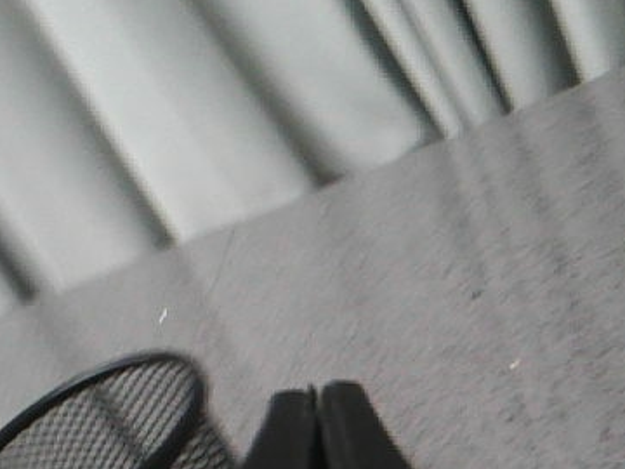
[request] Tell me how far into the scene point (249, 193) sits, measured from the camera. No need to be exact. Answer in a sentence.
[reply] Along the camera's viewing axis, point (249, 193) is 69 centimetres out.
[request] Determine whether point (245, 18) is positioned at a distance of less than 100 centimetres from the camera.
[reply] Yes
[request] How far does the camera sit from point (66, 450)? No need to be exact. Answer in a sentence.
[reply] From where the picture was taken, point (66, 450) is about 31 centimetres away.
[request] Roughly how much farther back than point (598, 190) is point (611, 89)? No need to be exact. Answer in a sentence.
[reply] The camera's distance to point (611, 89) is greater than its distance to point (598, 190) by 13 centimetres.
